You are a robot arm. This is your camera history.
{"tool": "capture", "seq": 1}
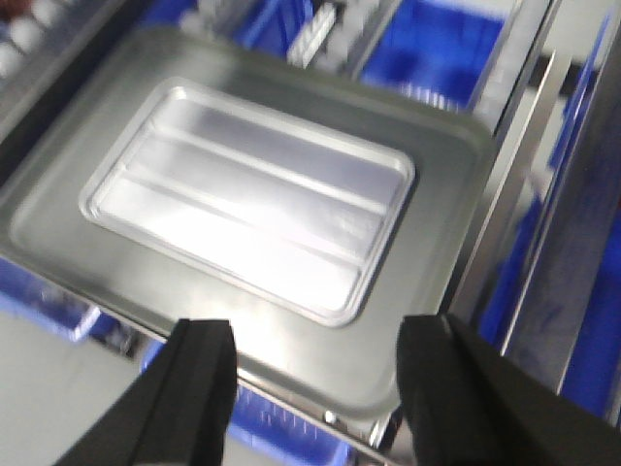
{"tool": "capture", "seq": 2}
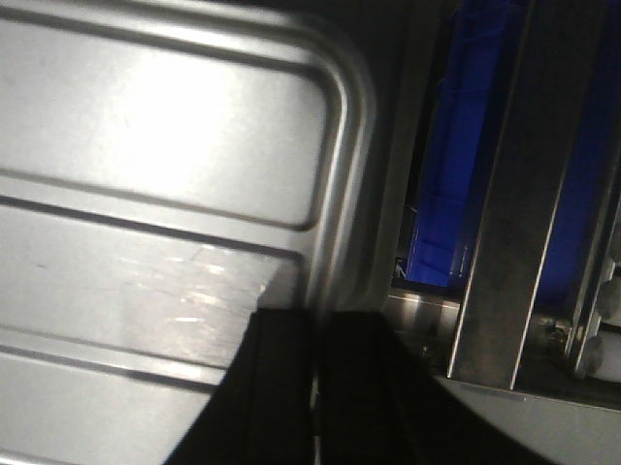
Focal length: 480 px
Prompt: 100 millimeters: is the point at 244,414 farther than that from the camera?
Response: No.

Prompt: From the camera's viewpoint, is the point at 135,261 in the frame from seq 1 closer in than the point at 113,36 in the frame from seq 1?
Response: Yes.

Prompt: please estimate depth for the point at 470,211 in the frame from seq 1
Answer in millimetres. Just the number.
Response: 329

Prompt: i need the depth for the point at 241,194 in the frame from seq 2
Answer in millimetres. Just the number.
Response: 117

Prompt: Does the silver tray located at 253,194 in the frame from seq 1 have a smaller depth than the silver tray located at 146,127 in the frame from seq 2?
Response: No.

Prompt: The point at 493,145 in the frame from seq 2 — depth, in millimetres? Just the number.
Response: 250

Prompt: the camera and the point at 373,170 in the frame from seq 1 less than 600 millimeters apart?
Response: Yes.

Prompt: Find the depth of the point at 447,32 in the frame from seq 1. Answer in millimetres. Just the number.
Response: 958

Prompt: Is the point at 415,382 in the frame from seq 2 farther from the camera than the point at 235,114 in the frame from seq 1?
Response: No.

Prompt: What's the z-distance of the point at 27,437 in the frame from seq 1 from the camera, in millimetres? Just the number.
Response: 1090

